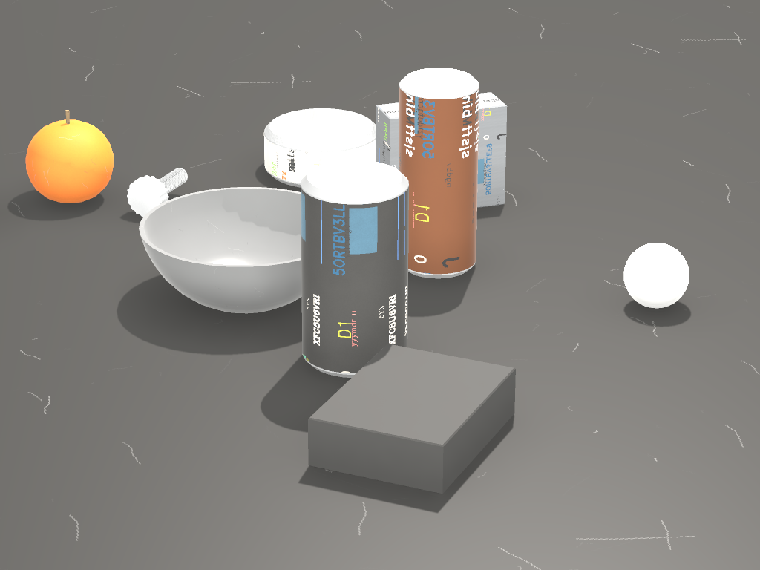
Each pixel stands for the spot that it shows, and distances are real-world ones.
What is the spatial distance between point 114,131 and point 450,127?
396mm

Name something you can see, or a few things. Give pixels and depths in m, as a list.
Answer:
- can [353,263]: 1.568 m
- ball [656,275]: 1.675 m

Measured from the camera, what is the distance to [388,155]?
182.4cm

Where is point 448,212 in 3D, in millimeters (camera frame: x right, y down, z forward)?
(46, -48, 1722)

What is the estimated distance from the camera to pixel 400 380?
152.8 centimetres

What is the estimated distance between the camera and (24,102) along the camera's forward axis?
2.06m

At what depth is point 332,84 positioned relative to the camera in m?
2.11

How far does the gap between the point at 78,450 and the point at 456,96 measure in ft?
1.19

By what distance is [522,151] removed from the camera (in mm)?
1966

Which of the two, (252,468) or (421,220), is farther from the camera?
(421,220)

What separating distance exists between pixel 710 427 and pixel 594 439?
7.2cm

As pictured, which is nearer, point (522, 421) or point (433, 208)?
point (522, 421)

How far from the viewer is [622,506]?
145.2 cm

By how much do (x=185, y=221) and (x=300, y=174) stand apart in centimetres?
16.4

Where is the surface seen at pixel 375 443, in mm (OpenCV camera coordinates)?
(-2, 90, 1469)

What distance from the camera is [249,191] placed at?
176.0 centimetres

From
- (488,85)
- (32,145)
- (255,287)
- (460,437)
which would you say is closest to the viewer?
(460,437)

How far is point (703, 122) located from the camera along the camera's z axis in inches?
79.79
